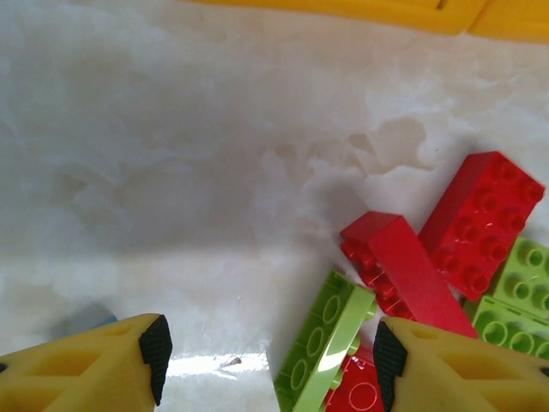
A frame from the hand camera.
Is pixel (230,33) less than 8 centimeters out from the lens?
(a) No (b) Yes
(a)
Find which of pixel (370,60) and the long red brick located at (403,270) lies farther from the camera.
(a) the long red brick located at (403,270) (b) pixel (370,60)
(b)
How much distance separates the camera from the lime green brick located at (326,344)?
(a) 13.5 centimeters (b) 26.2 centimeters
(a)
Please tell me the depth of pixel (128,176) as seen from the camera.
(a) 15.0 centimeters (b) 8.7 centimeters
(a)
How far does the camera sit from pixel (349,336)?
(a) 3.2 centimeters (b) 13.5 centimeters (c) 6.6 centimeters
(b)
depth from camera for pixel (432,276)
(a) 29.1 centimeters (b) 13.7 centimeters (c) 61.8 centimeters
(b)
